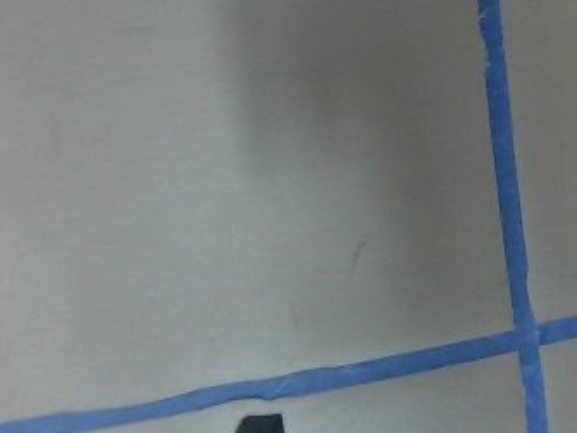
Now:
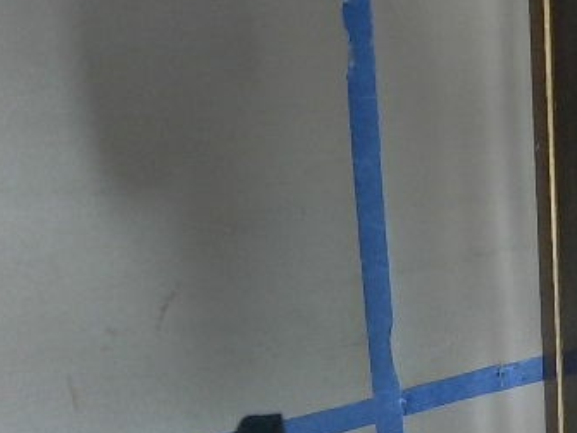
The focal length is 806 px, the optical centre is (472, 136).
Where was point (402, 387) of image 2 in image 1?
[537, 322]
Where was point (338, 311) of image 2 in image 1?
[485, 259]
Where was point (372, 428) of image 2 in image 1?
[515, 354]
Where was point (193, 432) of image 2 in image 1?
[379, 351]
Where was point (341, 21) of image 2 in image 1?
[479, 32]
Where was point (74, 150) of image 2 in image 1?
[291, 137]
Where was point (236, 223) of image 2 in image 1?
[406, 189]
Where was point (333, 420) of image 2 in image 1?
[484, 346]
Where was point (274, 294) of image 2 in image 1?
[436, 244]
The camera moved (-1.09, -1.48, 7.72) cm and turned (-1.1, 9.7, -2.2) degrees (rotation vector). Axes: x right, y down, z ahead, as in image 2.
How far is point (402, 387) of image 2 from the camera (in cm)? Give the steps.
Same point in image 1: (537, 322)
Lens distortion: small
With the camera's turn undone = (537, 322) rotated by (1.1, -9.7, 2.2) degrees = (393, 306)
Shift in y = 306 - 387 = -81 px
Pixels from centre = 306 - 136 = 170 px
Depth = (focal length · move down - pixels from centre · move ahead) / shift = (806 · (-1.48) - 170 · 7.72) / (-81) = (-1192.88 - 1312.4) / (-81) = -2505.28 / (-81) = 30.9 cm
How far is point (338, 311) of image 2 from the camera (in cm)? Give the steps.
Same point in image 1: (485, 259)
Lens distortion: small
With the camera's turn undone = (485, 259) rotated by (1.1, -9.7, 2.2) degrees = (343, 242)
Shift in y = 242 - 311 = -69 px
Pixels from centre = 242 - 136 = 106 px
Depth = (focal length · move down - pixels from centre · move ahead) / shift = (806 · (-1.48) - 106 · 7.72) / (-69) = (-1192.88 - 818.32) / (-69) = -2011.2 / (-69) = 29.1 cm
